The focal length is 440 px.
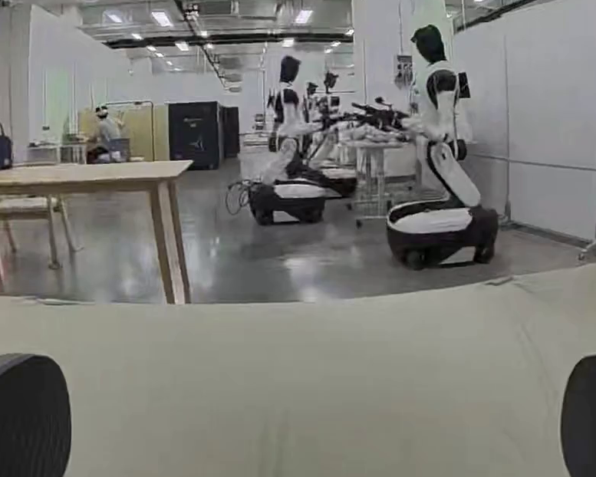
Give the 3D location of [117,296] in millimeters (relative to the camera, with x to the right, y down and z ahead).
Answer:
(-1064, 376, 2478)

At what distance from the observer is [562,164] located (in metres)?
2.76

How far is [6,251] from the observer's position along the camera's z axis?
126.81 inches

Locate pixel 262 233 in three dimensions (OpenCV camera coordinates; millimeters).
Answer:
(-314, -40, 3896)

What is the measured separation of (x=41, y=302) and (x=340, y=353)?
873mm

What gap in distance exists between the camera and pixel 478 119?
11.766 ft

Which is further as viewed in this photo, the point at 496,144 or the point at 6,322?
the point at 496,144

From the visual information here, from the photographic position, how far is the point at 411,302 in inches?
46.10

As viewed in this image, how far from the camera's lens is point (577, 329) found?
874 millimetres

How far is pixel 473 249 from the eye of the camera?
265.0cm

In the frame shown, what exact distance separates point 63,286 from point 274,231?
1917mm

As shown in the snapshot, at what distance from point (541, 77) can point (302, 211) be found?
92.55 inches

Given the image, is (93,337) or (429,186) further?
(429,186)

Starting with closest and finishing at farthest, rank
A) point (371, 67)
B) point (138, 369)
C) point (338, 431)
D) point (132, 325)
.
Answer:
point (338, 431)
point (138, 369)
point (132, 325)
point (371, 67)

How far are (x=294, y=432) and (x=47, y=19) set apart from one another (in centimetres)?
786.5

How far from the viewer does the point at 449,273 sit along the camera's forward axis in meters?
2.58

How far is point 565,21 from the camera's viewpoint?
2409 millimetres

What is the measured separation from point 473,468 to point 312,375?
1.231ft

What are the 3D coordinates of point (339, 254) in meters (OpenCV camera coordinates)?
(0.297, 0.117, 3.157)

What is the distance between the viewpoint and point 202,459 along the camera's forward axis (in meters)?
0.61

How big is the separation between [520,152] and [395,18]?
137.70 inches

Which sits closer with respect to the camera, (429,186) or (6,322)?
(6,322)

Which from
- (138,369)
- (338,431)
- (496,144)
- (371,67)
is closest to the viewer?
(338,431)
